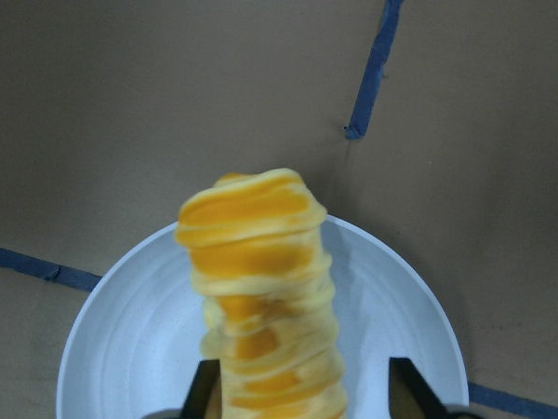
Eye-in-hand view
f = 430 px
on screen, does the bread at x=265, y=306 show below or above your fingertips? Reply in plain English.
The bread at x=265, y=306 appears above the fingertips in the picture.
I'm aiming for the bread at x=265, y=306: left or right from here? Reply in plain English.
In this image, the bread at x=265, y=306 sits on the gripper's left.
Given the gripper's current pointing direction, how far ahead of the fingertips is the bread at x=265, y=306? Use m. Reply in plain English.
Only counting the approach direction, the bread at x=265, y=306 is forward of the fingertip plane by 0.017m.
